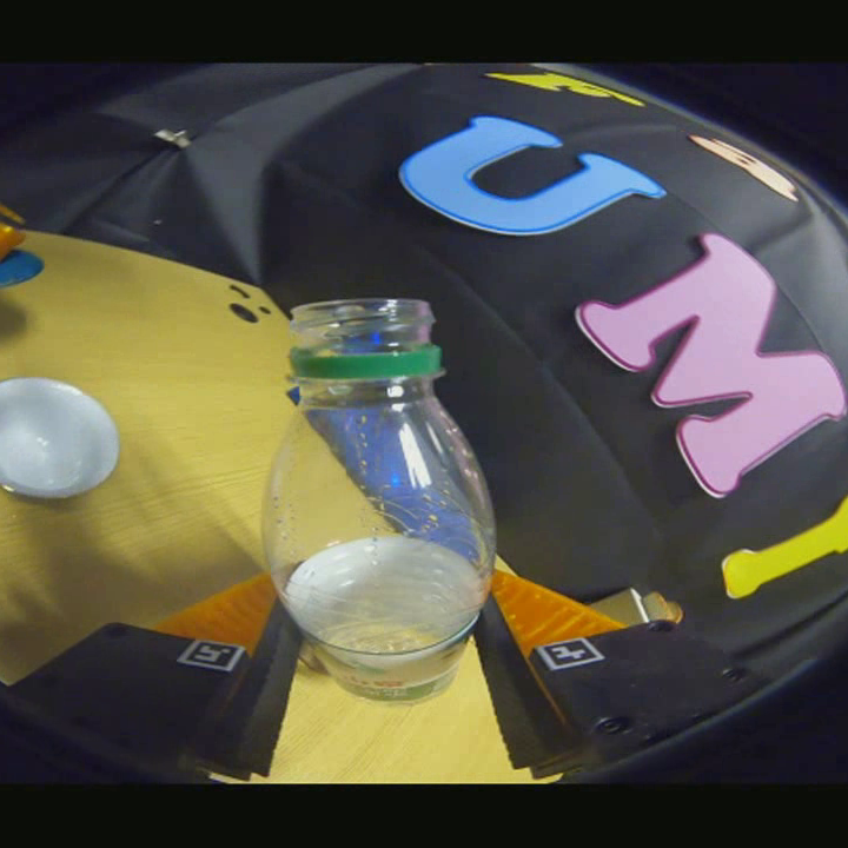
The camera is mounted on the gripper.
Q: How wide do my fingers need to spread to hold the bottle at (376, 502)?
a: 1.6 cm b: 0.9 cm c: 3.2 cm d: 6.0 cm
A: d
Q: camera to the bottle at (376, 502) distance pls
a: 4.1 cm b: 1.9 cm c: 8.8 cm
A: c
